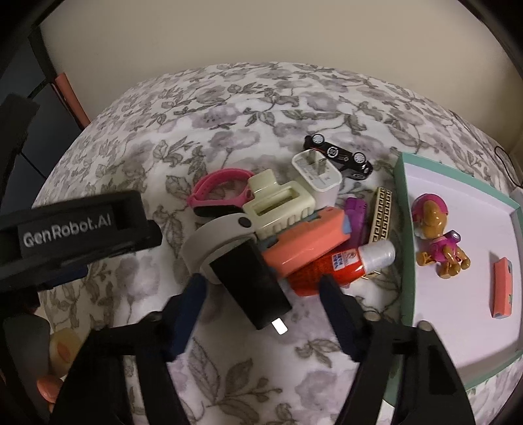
Need the white charger @ column 318, row 174's length.
Answer: roughly 49 mm
Which is the far one, the white charger @ column 318, row 174 or the glue bottle?
Answer: the white charger
Find the depth of the orange case @ column 302, row 244.
Answer: roughly 131 mm
